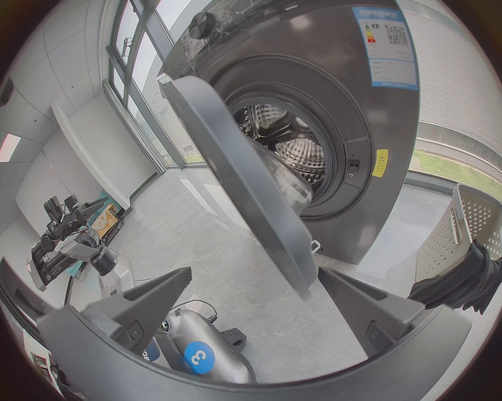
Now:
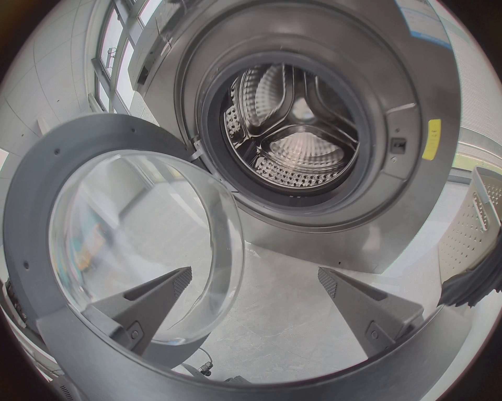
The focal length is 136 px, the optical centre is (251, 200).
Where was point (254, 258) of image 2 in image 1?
[253, 241]
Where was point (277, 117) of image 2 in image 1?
[282, 123]
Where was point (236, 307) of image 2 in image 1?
[235, 279]
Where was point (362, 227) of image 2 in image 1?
[333, 220]
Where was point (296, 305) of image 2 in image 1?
[283, 281]
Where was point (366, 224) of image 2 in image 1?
[336, 218]
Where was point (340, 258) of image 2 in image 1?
[321, 245]
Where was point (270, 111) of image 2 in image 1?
[276, 117]
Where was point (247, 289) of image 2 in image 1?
[246, 265]
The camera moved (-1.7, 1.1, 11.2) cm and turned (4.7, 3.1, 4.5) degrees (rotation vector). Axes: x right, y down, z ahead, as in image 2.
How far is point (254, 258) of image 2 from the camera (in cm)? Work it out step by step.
Same point in image 1: (253, 241)
Lens distortion: small
With the camera's turn undone = (253, 241) rotated by (-4.7, -3.1, -4.5) degrees = (249, 253)
Shift in x = 249 - 254 = -5 px, too small to triangulate
Estimated depth ~ 60.0 cm
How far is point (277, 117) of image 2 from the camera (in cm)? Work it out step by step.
Same point in image 1: (282, 123)
Lens distortion: too large to triangulate
Estimated depth ~ 43.9 cm
